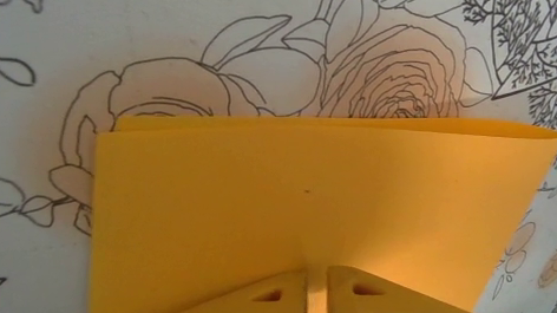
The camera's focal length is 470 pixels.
Question: what sideways move puts the gripper in line with the paper at (313, 202) (cm)? Answer in a sentence.
Answer: I'd say 0.1 centimetres left.

Question: Tell me how far into the scene the paper at (313, 202) sits, measured from the camera. I need it in cm. Tell me briefly.
Answer: Approximately 8.1 centimetres.

